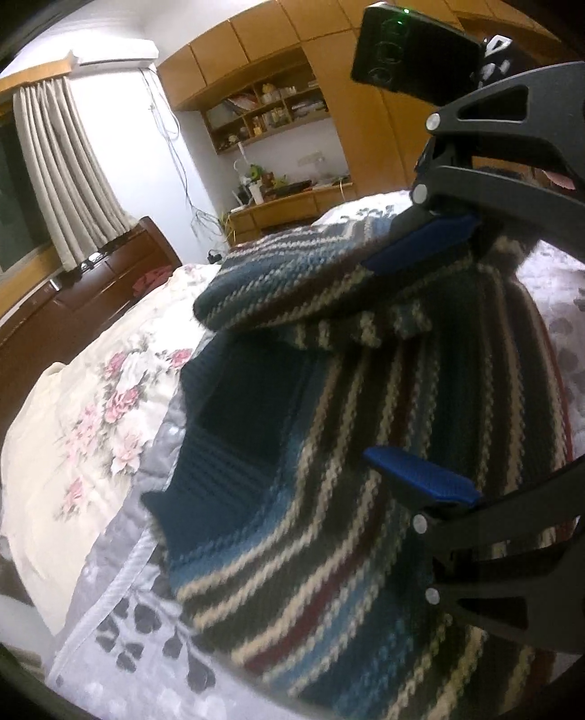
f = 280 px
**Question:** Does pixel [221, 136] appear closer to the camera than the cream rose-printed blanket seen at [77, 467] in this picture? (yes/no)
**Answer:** no

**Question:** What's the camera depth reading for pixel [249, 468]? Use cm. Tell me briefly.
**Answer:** About 17.4 cm from the camera.

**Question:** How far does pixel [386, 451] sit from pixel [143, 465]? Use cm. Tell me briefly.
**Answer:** About 22.1 cm, straight-line.

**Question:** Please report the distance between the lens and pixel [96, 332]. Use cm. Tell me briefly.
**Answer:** It's roughly 124.1 cm from the lens.

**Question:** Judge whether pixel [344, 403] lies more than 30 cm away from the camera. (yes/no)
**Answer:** no

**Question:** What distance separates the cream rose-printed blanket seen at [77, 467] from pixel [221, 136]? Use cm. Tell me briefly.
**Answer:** ~286.5 cm

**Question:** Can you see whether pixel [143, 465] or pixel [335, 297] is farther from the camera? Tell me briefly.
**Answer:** Pixel [143, 465], by depth.

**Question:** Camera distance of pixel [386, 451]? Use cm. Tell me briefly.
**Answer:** 10.7 cm.

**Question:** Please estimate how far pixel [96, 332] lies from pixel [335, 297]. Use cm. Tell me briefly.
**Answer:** About 157.4 cm apart.

